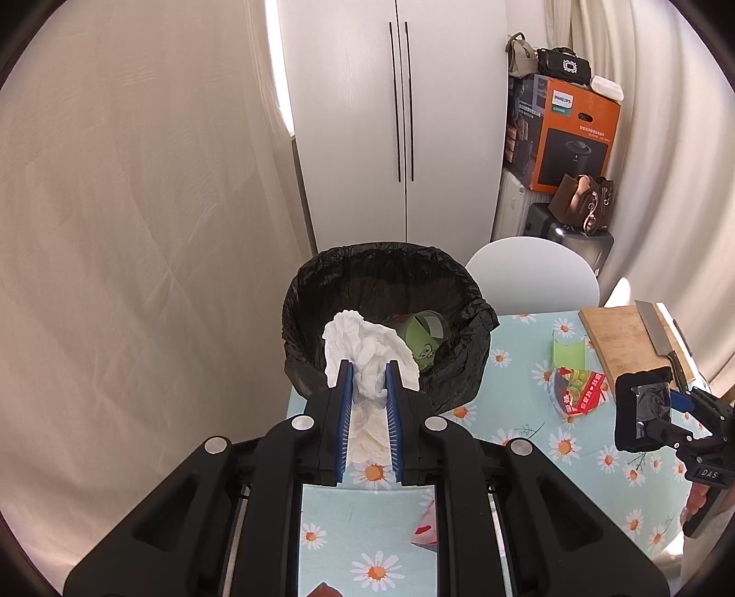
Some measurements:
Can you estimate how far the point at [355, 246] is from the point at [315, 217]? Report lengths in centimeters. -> That's roughly 110.2 centimeters.
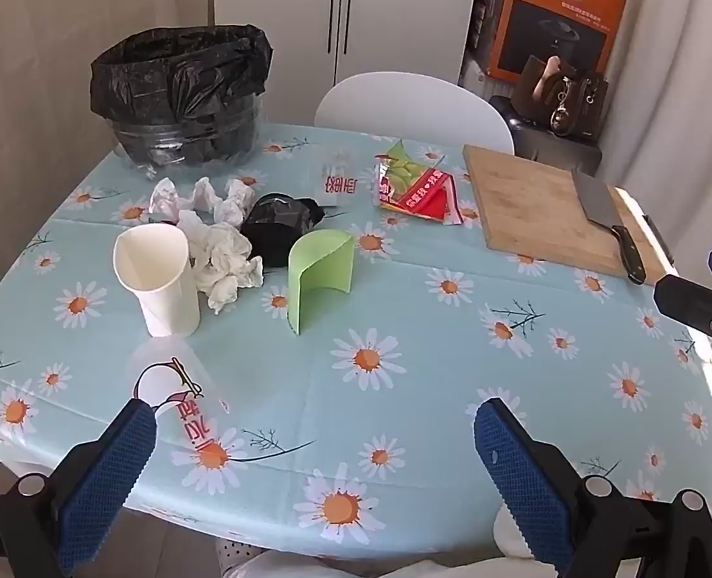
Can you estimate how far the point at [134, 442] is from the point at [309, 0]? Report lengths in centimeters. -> That's roughly 157.9 centimeters.
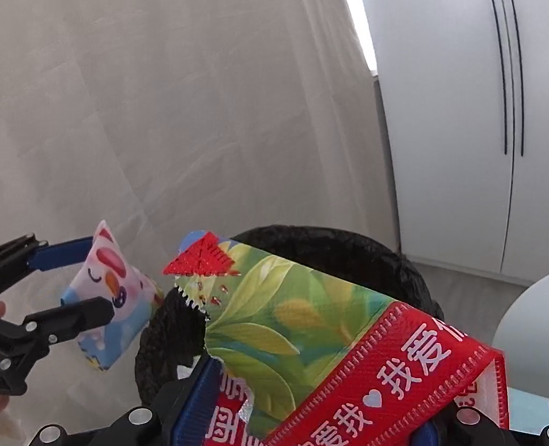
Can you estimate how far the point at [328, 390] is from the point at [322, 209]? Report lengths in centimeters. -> That's roughly 86.6 centimeters.
